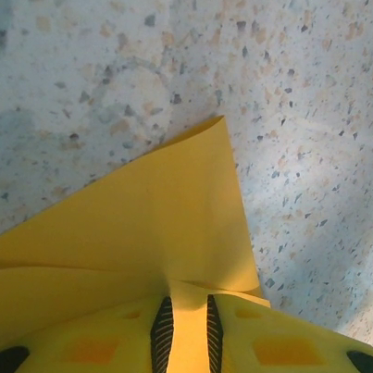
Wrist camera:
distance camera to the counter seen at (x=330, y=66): 9.7 centimetres
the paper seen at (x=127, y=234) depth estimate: 7.5 centimetres
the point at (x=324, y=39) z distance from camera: 9.2 centimetres
